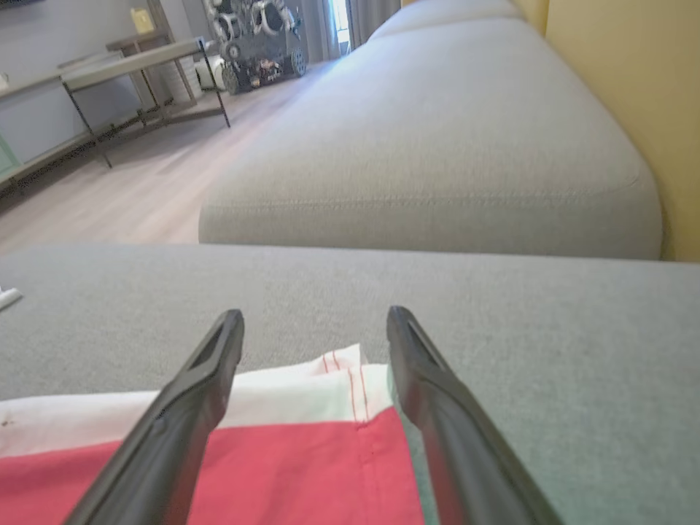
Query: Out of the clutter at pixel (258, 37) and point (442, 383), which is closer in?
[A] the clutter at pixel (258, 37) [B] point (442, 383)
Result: B
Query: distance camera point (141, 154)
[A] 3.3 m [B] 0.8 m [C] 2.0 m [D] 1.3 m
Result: C
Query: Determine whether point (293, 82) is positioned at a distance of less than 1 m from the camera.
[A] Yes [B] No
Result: B
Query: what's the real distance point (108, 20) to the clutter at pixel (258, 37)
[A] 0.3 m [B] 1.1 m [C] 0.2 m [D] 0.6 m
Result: B
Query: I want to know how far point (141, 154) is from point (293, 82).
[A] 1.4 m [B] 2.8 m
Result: A
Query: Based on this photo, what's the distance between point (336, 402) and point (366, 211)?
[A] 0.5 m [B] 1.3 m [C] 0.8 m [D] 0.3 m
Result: D
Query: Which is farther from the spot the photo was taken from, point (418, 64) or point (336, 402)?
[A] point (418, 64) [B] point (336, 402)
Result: A
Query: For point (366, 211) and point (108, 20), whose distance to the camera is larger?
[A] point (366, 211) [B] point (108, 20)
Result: B
